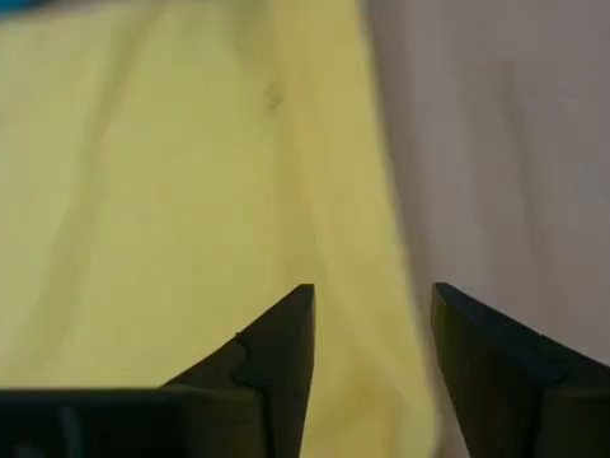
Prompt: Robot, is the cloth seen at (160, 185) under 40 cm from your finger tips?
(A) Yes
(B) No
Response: (A) Yes

